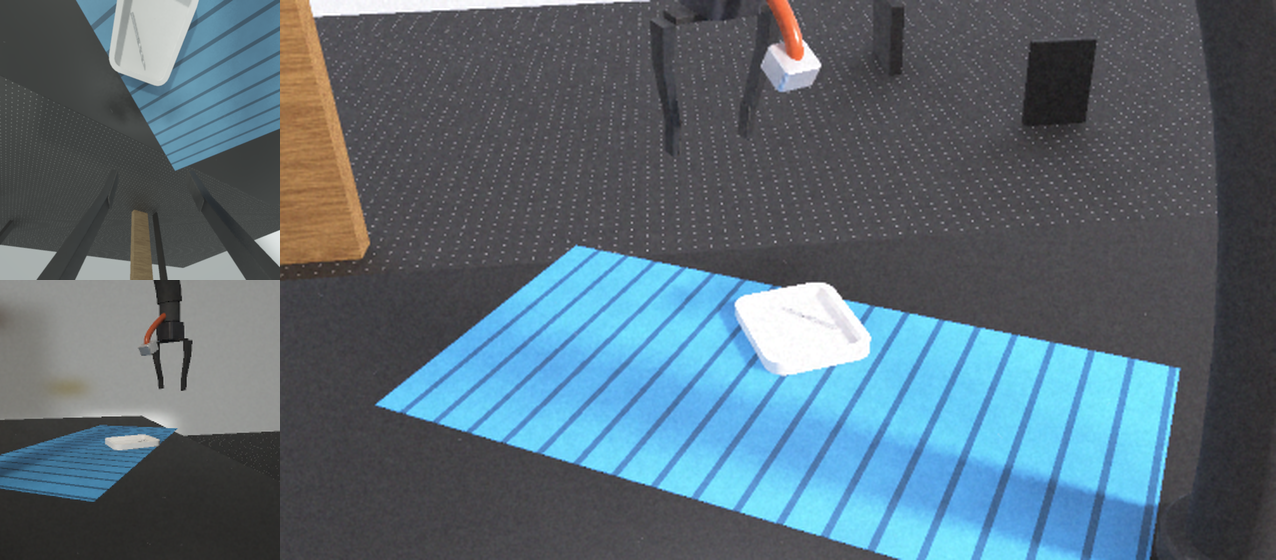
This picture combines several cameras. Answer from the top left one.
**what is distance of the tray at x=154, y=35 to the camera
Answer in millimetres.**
approximately 155 mm

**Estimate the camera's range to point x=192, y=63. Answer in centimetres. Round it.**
approximately 18 cm

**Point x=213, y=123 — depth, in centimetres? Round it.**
approximately 23 cm

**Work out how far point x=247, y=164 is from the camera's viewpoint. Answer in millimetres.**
approximately 293 mm

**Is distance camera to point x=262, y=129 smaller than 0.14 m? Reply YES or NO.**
NO

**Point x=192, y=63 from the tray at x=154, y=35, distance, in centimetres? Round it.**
approximately 7 cm

